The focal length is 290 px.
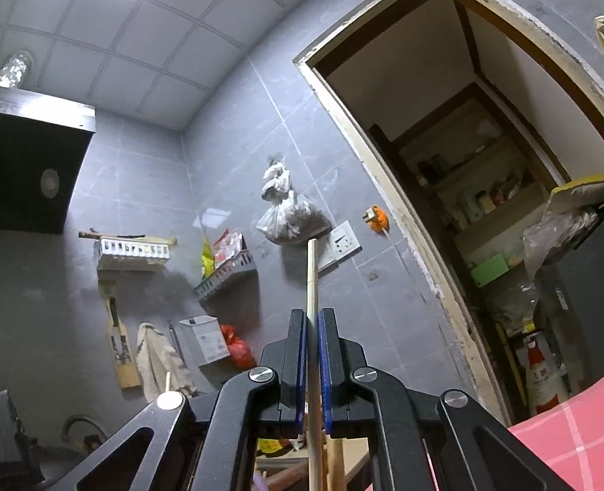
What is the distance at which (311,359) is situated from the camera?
106mm

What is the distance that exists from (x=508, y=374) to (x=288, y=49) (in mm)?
1833

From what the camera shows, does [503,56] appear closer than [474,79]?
Yes

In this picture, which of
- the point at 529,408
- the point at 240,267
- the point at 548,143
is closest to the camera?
the point at 240,267

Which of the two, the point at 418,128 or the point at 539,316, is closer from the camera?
the point at 539,316

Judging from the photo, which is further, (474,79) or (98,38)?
(474,79)

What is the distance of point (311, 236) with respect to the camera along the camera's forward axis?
0.86m

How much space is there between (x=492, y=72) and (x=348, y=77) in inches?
36.72

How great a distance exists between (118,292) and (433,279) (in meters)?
0.94

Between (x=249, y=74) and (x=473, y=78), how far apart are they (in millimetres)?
1572

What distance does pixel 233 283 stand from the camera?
1.03 meters

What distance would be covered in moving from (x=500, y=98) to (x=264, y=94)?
155.0 cm

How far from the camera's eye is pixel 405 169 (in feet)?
5.18

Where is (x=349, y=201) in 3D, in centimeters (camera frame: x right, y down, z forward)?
(13.7, -12.5, 82.6)

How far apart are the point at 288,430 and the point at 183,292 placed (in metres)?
1.06

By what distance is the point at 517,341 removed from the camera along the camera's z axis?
4.514ft

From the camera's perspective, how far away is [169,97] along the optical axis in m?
1.26

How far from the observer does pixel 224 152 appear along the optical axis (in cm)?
120.5

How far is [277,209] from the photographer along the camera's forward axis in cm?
87.8

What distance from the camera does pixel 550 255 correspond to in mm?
833

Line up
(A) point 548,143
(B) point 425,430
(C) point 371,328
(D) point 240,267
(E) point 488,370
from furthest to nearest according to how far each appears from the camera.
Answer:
(A) point 548,143
(D) point 240,267
(C) point 371,328
(E) point 488,370
(B) point 425,430

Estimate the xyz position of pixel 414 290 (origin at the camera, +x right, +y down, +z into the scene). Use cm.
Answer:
(28.5, 11.6, 70.1)

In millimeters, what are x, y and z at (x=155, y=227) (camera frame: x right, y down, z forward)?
(-588, -71, 1071)
